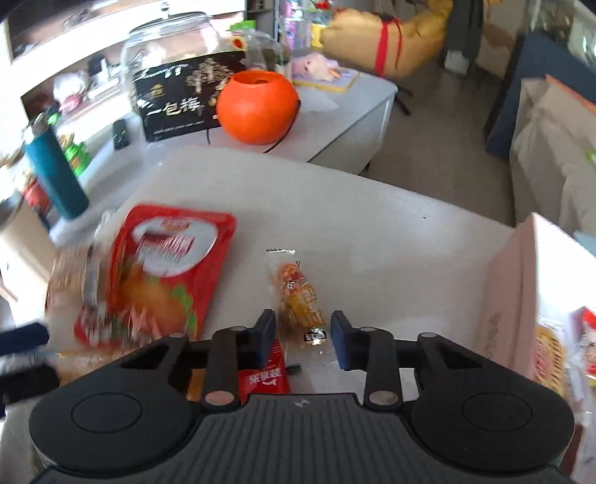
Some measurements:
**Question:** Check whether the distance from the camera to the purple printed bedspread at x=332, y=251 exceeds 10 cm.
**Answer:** I don't see a purple printed bedspread.

**Question:** I'm trying to tell which is farther from the camera, the surface at x=489, y=103 or the orange round container.
**Answer:** The surface at x=489, y=103.

**Question:** depth from camera for the small red sachet at x=265, y=376
**Answer:** Approx. 13.2 cm.

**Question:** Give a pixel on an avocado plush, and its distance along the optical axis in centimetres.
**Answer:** No avocado plush in view, so I can't say.

**Question:** Where in the image do you see a big red packet, and how far from the camera (in centimetres)?
**Answer:** x=168, y=268, 16.6 cm

**Question:** Which object lies further away from the lens, the orange snack at x=300, y=294 or the surface at x=136, y=173?
**Answer:** The surface at x=136, y=173.

